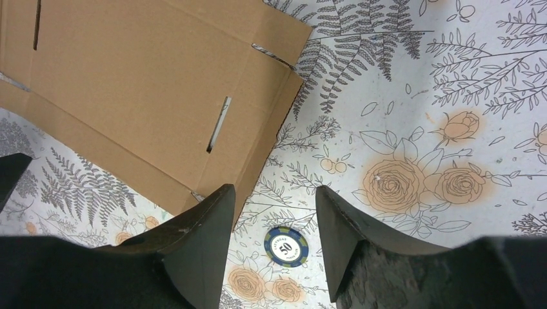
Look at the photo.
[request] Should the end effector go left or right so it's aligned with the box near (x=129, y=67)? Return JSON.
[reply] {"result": "left"}
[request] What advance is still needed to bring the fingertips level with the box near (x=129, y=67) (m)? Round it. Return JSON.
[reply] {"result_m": 0.13}
